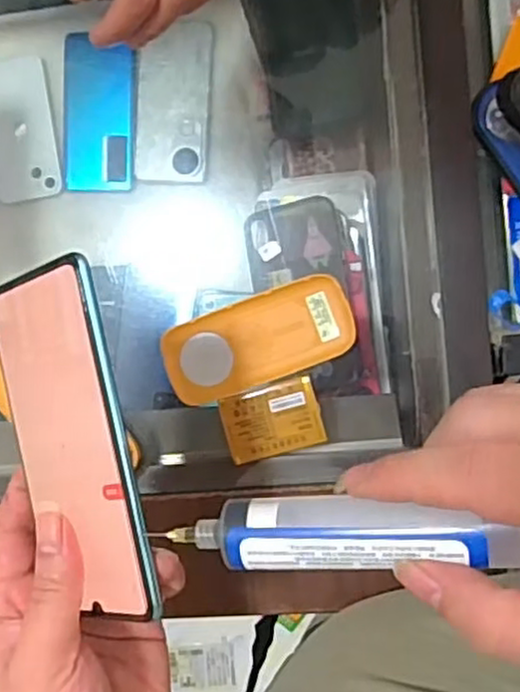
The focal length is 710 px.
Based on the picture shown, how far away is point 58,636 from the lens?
27.3cm

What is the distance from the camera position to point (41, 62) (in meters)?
0.724

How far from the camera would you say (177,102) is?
28.06 inches

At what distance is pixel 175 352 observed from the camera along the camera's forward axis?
17.47 inches

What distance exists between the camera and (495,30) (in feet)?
1.449

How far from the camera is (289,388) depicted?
0.438 metres

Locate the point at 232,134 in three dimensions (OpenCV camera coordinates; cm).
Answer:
(-2.9, -20.8, 70.8)

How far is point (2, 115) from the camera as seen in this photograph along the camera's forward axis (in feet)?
2.386

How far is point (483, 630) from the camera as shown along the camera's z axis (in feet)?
0.707

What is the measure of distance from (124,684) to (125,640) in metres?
0.019

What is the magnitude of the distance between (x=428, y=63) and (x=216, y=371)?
227mm

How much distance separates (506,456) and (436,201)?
25.4 cm

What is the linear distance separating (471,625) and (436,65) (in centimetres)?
33.9

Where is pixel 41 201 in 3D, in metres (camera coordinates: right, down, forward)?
(-0.228, -0.149, 0.733)

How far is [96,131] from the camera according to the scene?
0.720 meters

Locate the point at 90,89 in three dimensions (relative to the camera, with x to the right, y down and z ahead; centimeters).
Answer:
(-17.3, -25.9, 72.0)
